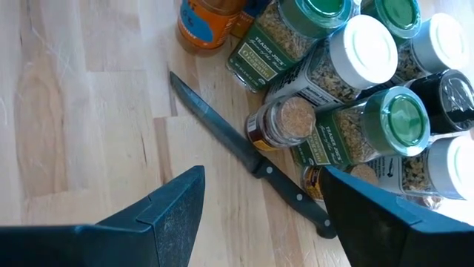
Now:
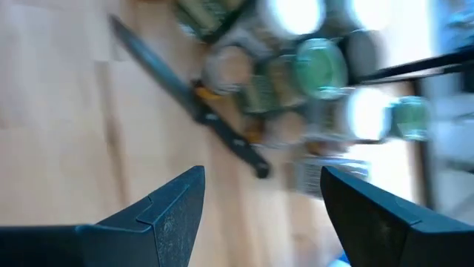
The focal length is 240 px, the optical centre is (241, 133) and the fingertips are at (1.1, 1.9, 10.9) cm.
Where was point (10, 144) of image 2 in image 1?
[74, 206]
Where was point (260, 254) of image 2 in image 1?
out of view
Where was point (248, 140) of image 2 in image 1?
[308, 194]
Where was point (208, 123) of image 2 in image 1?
[264, 176]
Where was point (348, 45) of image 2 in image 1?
[430, 91]
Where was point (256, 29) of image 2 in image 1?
[323, 79]
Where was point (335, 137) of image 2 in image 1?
[419, 192]
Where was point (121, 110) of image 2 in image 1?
[177, 166]
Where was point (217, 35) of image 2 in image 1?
[274, 84]
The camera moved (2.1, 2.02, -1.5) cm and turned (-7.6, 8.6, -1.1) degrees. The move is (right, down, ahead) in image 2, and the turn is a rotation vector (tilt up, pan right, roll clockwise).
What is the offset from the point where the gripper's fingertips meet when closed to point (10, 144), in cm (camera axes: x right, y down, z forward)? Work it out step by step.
Match in image 1: (74, 206)
Lens distortion: small
With the camera's turn undone = (74, 206) rotated by (7.6, -8.6, 1.1) degrees = (19, 175)
Parallax in y = 175 - 144 = 31 px
Pixels from centre = 175 - 133 = 42 px
Depth = (focal length * move down - pixels from centre * move ahead) / parallax = (240 * 2.02 - 42 * (-1.5)) / 31 = (484.8 - (-63)) / 31 = 547.8 / 31 = 17.7 cm
Right of the camera ≈ -17.2 cm
Down from the camera ≈ 0.8 cm
From the fingertips = (right, down, depth) - fingertips = (-17.2, 0.8, 17.7) - (1.1, 1.9, 10.9) = (-18.3, -1.1, 6.8) cm
Is that point where the fingertips would close? no
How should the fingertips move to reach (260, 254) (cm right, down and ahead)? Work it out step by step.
Match in image 1: out of view, so can't triangulate
Depth ≈ 27.3 cm
Right of the camera = (x - centre x) * depth / focal length = (260 - 241) * 27.3 / 240 = 2.2 cm
Down from the camera = (y - centre y) * depth / focal length = (254 - 133) * 27.3 / 240 = 13.8 cm
From the fingertips = (right, down, depth) - fingertips = (2.2, 13.8, 27.3) - (1.1, 1.9, 10.9) = (1.1, 11.9, 16.4) cm
Is that point where the fingertips would close? no
